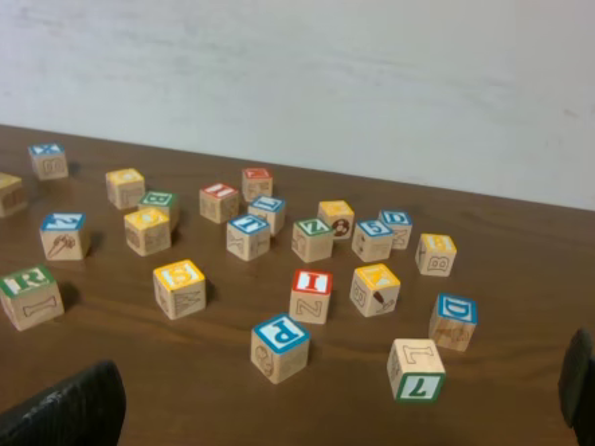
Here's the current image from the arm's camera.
Would shifting the gripper slightly rightward, as seen by the camera, bring it nearer to the wooden cube at (28, 293)?
No.
Splitting the photo down the middle, which half would be safe to throw away if the wooden cube at (28, 293) is needed, right or left?
Right.
